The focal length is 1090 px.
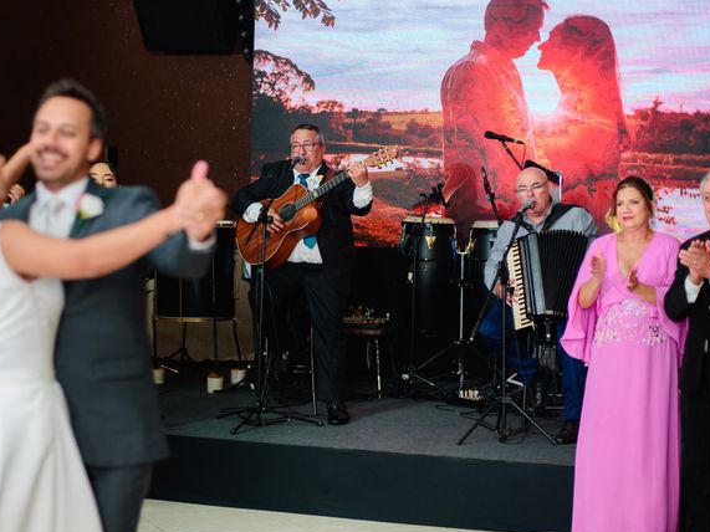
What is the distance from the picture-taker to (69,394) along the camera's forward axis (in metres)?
2.42

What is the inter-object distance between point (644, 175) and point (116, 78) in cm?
433

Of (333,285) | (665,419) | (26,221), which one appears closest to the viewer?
(26,221)

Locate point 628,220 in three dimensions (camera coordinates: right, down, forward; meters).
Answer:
(1.19, -0.20, 4.76)

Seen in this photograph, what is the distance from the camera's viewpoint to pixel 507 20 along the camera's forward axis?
8.05 m

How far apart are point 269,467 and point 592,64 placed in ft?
13.5

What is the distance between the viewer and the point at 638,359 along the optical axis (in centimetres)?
474

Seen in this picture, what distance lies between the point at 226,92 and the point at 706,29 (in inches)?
147

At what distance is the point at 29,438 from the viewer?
2294mm

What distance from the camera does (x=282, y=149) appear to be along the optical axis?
28.4ft

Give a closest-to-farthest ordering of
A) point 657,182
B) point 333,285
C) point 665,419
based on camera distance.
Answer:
point 665,419, point 333,285, point 657,182

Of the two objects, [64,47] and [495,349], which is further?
[64,47]

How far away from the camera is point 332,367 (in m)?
6.20

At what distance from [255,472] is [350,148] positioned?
3549 millimetres

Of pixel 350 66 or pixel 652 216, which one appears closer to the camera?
pixel 652 216

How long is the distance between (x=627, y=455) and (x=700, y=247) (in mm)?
1048

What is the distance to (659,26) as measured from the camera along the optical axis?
7.82m

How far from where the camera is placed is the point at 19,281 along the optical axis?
2280mm

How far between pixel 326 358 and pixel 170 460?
1.09m

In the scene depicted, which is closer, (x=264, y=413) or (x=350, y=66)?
(x=264, y=413)

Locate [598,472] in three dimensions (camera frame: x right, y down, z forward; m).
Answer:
(1.08, 0.91, 4.81)

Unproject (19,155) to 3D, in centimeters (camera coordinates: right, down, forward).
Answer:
(-86, -28, 278)

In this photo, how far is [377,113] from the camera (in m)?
8.40
